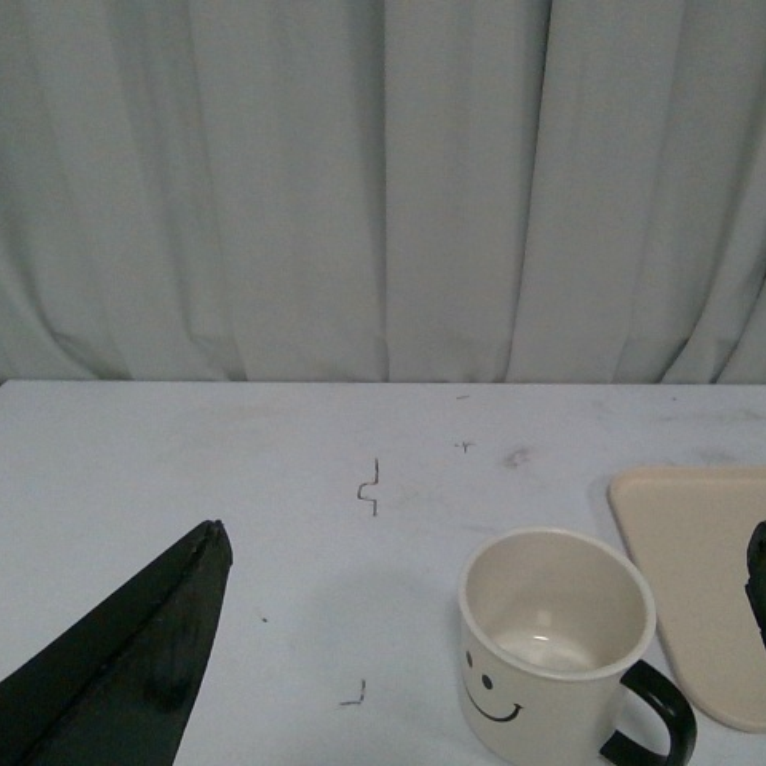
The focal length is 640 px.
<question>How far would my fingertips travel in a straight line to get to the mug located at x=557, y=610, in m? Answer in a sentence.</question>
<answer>Measured at the fingertips, my distance to the mug located at x=557, y=610 is 0.307 meters.</answer>
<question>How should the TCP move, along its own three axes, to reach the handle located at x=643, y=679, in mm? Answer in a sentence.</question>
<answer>The TCP reaches the handle located at x=643, y=679 after a tool-frame translation of 94 millimeters to the right, 187 millimeters down and 106 millimeters forward.</answer>
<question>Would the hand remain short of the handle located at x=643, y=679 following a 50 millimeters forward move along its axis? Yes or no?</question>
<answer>yes</answer>
